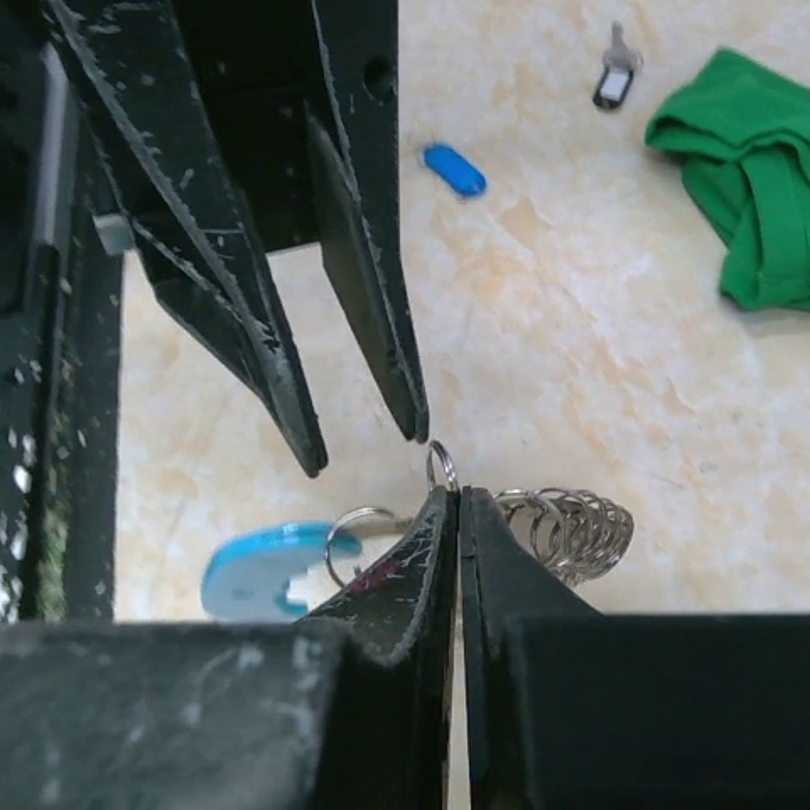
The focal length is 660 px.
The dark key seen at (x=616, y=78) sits 43.1 centimetres from the gripper's fingertips.
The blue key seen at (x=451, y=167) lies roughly 33.1 centimetres from the fingertips.
